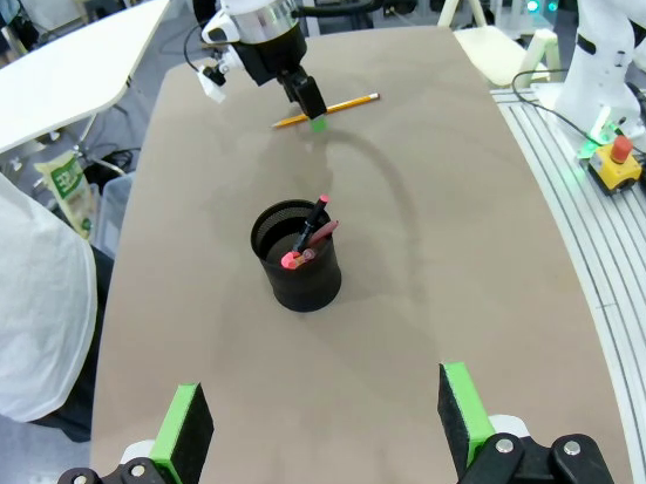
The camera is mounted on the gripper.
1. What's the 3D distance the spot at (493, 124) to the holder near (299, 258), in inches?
roughly 16.5 inches
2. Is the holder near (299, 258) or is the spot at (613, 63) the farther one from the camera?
the spot at (613, 63)
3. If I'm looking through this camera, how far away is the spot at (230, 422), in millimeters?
roughly 416 millimeters
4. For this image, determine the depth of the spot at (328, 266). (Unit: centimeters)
roughly 43.3 centimeters
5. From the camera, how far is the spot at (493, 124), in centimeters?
roughly 61.3 centimeters
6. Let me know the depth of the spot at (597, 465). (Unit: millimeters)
roughly 77 millimeters
